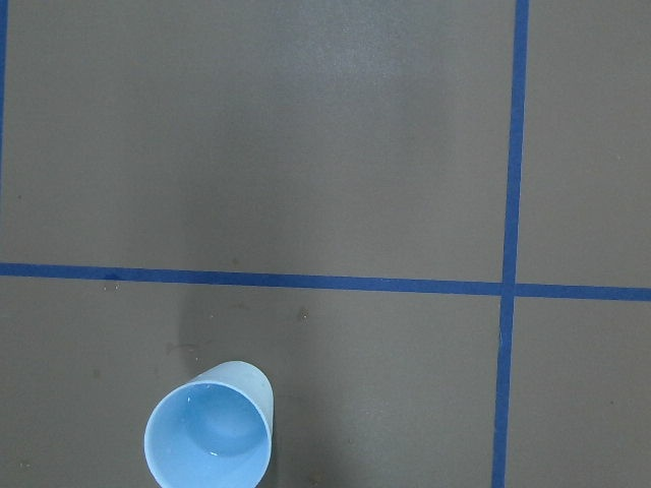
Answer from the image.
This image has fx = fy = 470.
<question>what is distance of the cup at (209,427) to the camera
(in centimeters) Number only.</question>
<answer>34.9</answer>
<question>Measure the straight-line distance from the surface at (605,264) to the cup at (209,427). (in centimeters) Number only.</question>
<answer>32.1</answer>
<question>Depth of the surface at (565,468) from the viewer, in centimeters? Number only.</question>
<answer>35.7</answer>
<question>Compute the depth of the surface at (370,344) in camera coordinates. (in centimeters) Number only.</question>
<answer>35.8</answer>
